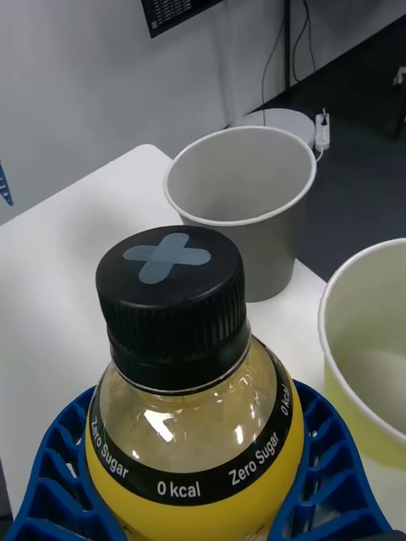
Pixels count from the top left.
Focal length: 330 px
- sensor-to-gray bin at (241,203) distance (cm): 62
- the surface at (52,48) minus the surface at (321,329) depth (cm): 113
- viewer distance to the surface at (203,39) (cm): 182
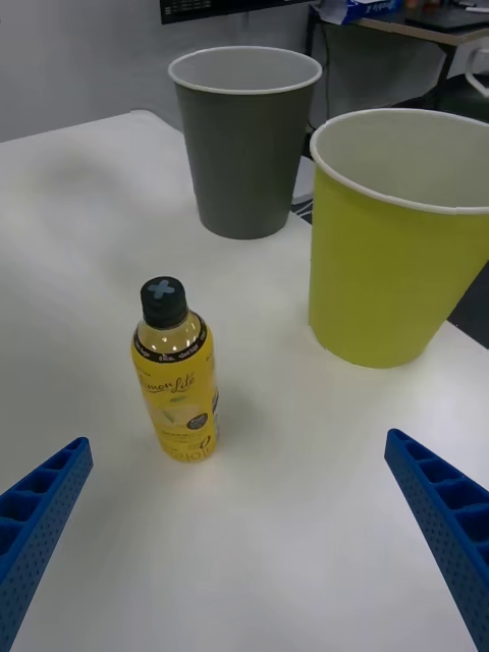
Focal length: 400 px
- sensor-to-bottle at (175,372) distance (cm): 29
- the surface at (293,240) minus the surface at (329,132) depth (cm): 25
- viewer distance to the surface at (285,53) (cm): 60
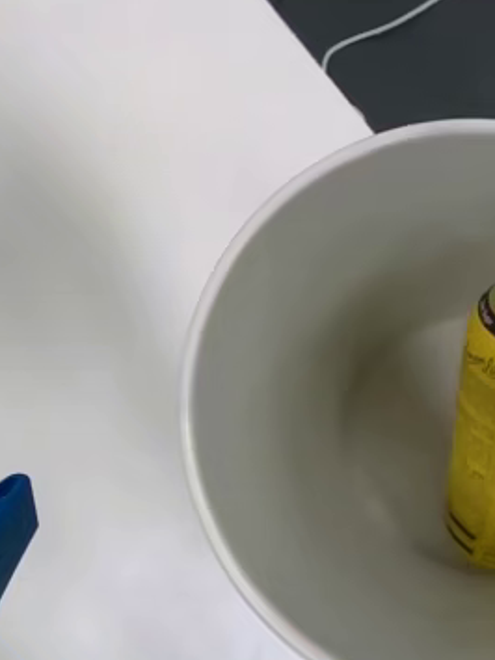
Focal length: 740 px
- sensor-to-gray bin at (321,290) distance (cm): 36
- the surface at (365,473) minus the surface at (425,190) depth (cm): 14
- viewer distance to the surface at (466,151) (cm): 28
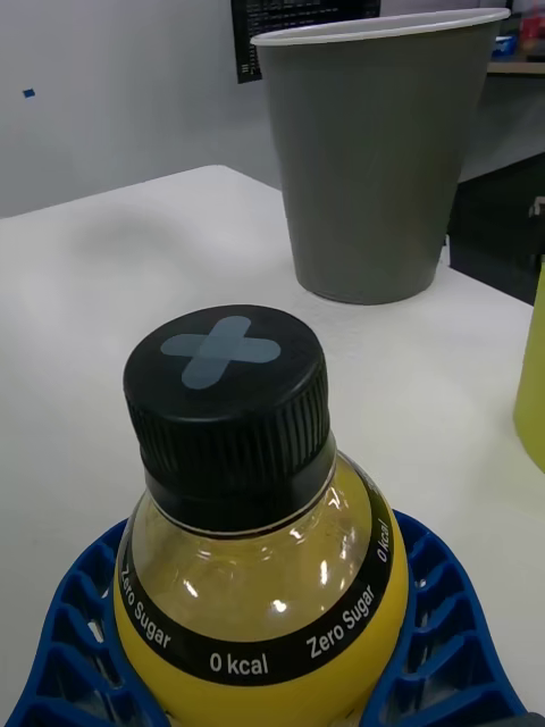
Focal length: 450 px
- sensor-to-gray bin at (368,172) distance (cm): 37
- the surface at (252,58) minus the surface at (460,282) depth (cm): 90
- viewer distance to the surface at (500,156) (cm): 280
